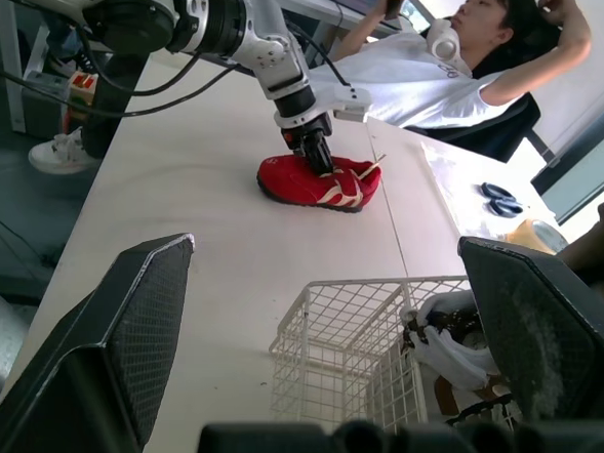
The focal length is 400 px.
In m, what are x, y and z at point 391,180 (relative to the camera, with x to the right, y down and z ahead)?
(0.140, -0.074, 0.639)

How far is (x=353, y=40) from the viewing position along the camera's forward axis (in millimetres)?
1071

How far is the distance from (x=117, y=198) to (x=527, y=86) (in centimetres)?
94.8

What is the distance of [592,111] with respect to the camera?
3.129 feet

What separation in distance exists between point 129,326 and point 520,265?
0.070m

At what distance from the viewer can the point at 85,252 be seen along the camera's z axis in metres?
0.370

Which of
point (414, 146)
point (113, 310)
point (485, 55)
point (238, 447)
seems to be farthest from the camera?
point (485, 55)

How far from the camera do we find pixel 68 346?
0.191 ft

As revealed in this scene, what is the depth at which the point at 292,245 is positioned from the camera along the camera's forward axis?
470mm

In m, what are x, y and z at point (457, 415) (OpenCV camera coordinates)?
(0.101, 0.123, 0.258)

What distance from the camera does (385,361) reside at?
0.297 meters

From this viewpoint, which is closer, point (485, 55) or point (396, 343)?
point (396, 343)

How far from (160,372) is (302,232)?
0.414 m

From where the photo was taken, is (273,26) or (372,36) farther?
(372,36)

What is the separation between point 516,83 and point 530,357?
1.052 m

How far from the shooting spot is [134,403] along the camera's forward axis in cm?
6.7

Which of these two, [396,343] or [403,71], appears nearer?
[396,343]

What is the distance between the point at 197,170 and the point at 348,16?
862 millimetres

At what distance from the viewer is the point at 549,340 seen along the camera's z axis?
68mm

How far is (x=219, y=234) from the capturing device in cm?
44.1

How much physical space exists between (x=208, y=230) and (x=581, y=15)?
100.9 cm

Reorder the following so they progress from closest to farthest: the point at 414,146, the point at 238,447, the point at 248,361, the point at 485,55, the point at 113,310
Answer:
the point at 238,447, the point at 113,310, the point at 248,361, the point at 414,146, the point at 485,55

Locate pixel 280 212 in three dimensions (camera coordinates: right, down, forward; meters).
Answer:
(-0.027, -0.018, 0.497)
